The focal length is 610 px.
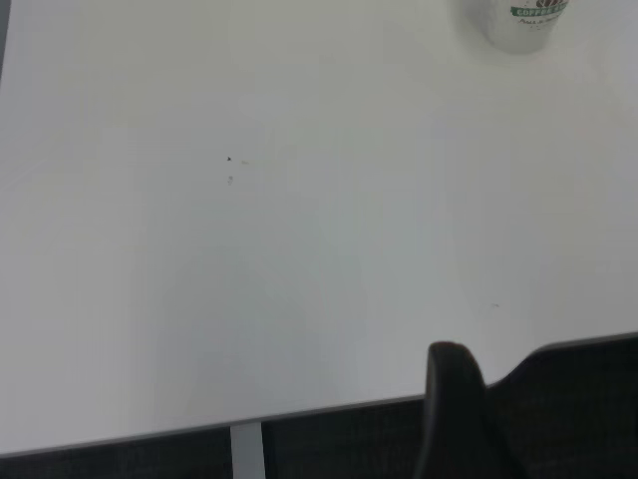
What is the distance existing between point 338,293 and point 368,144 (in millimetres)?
149

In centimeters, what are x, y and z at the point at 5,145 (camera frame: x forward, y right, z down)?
(56.2, -29.2, -9.3)

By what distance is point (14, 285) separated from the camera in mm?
502

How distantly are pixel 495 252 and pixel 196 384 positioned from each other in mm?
262

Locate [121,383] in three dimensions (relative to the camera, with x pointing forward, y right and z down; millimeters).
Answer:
(465, -155, 104)

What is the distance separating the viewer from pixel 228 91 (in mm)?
585

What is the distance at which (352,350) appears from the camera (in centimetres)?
47.3

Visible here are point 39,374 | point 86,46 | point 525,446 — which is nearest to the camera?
point 39,374

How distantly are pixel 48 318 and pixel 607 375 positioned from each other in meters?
1.15

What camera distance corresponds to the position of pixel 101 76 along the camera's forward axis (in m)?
0.59

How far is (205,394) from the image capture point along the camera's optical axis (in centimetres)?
46.0

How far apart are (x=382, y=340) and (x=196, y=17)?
0.39 m

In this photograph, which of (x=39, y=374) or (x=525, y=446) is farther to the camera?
(x=525, y=446)

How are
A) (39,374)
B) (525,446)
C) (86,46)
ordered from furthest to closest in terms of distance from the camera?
1. (525,446)
2. (86,46)
3. (39,374)

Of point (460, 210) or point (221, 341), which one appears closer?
point (221, 341)

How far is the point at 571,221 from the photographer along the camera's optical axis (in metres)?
0.52

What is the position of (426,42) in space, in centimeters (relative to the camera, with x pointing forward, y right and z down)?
(60.8, 9.9, -20.3)

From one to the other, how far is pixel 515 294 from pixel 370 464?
2.755 ft

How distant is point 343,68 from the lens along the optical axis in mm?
595

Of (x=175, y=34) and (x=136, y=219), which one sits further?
(x=175, y=34)

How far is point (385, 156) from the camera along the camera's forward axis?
1.806 feet

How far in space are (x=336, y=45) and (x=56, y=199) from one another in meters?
0.30

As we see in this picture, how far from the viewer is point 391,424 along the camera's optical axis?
4.117 ft
